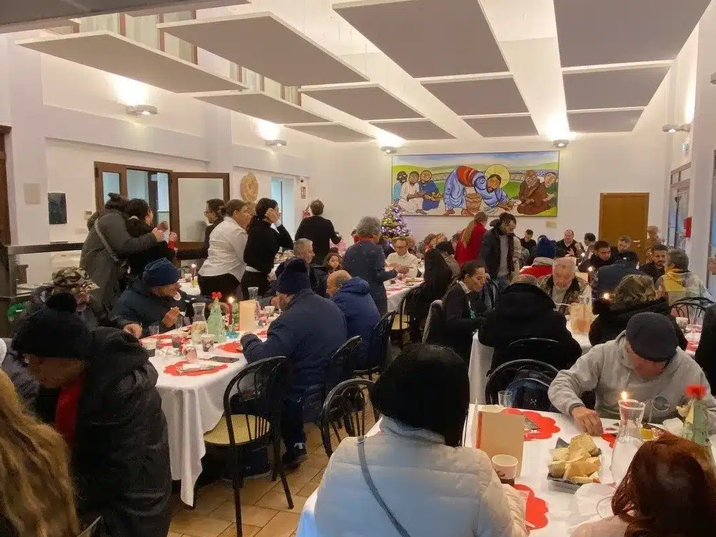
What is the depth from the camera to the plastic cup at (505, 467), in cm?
195.4
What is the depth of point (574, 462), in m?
2.021
